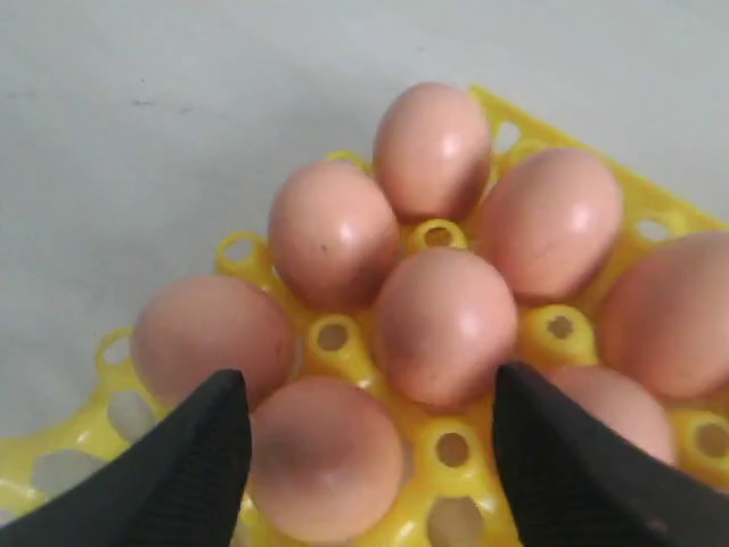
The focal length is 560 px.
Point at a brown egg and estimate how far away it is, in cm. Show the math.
Location: (431, 154)
Opposite edges: (432, 82), (432, 217)
Apparent span = 217 − 82 = 135 px
True span ≈ 4.4 cm
Depth = focal length × true span ÷ apparent span = 560 × 4.4 ÷ 135 = 18.3 cm
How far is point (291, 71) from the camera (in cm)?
31.1
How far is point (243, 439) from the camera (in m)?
0.113
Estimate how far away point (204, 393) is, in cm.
10.4
